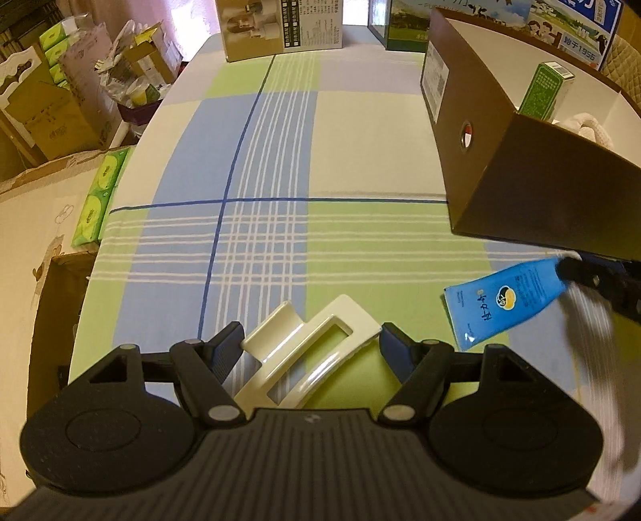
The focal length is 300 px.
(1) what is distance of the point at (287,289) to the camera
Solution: Around 20.6 centimetres.
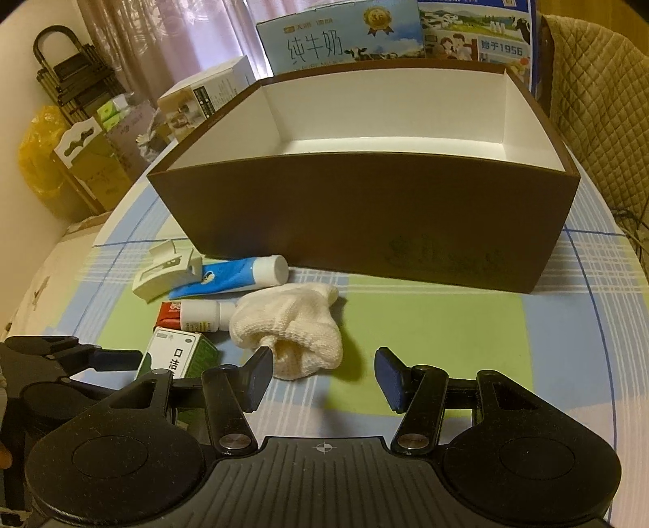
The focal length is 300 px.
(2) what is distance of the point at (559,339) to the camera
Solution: Around 17.8 centimetres.
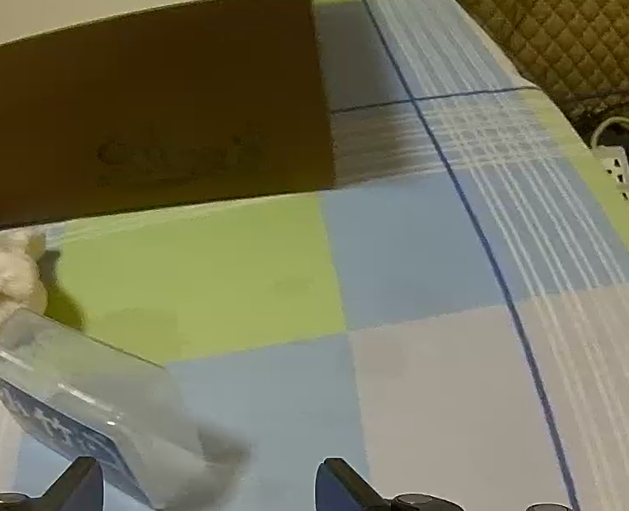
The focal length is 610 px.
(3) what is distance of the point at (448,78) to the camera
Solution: Around 40.9 centimetres.
